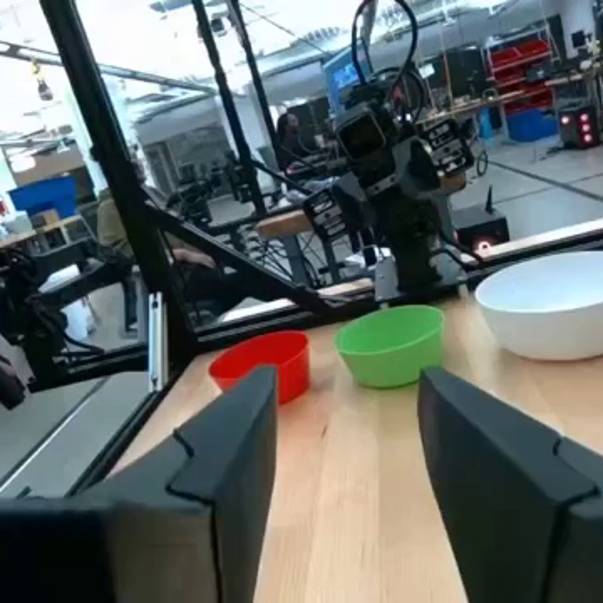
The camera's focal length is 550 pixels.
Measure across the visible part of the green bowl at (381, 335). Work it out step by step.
Real size ≈ 10.1 cm
Edges: (342, 357), (443, 337)
Size in the image = √((443 - 342)² + (357 - 337)²) = 103 px
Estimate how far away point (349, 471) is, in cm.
43.7
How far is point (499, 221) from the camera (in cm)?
265.2
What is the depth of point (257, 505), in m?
0.08
